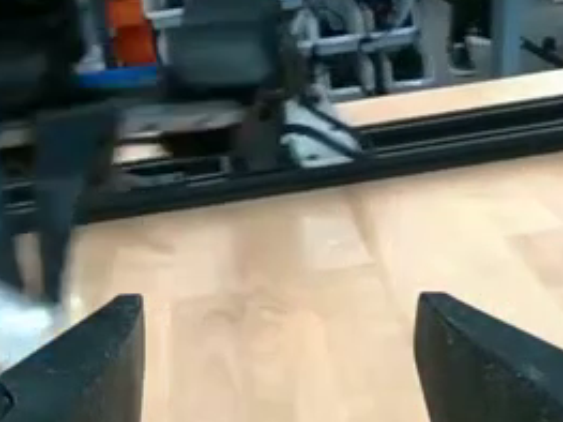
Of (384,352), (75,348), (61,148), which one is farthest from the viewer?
(384,352)

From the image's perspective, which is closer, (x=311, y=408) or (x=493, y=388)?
(x=493, y=388)

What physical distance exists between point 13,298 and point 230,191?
385mm

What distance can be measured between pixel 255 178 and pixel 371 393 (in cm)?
25.0

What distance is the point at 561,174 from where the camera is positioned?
574mm

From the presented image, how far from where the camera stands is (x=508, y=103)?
65.1 centimetres

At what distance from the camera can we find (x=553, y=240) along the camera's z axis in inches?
19.40

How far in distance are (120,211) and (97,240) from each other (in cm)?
3.7

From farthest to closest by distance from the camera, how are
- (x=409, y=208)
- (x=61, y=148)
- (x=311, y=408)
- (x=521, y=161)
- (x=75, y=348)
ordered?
1. (x=521, y=161)
2. (x=409, y=208)
3. (x=311, y=408)
4. (x=61, y=148)
5. (x=75, y=348)

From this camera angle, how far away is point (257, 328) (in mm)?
439

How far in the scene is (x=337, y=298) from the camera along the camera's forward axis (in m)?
0.459

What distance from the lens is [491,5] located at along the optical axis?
97.54 inches

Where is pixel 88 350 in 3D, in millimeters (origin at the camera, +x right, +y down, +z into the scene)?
(-23, 17, 81)

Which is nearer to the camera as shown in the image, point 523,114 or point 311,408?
point 311,408

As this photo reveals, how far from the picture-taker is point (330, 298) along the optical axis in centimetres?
46.0

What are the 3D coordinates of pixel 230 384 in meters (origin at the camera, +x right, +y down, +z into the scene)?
(-0.031, 0.099, 0.397)

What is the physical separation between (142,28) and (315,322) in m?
2.244

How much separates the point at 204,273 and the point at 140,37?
2181 millimetres

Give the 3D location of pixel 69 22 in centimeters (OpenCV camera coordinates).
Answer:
(-7.0, -6.2, 22.0)

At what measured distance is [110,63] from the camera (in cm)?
255.8

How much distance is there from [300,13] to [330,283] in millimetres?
1804

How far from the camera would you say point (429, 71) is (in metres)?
2.291

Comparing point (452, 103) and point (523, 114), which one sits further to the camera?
point (452, 103)
